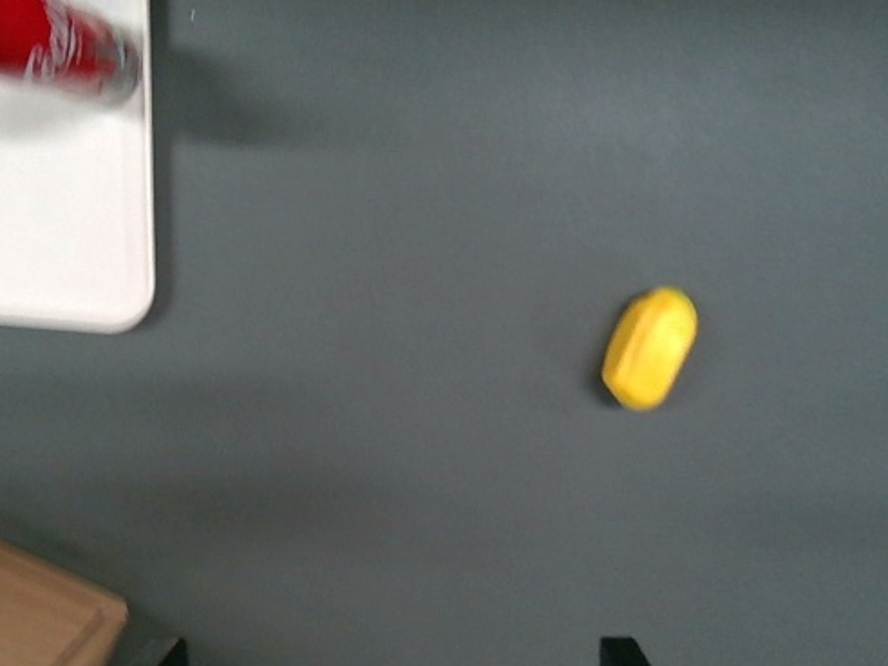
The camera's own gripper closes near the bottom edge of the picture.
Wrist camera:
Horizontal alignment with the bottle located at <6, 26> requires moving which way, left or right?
Left.
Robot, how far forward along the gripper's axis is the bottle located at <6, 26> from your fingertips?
19.3 cm.
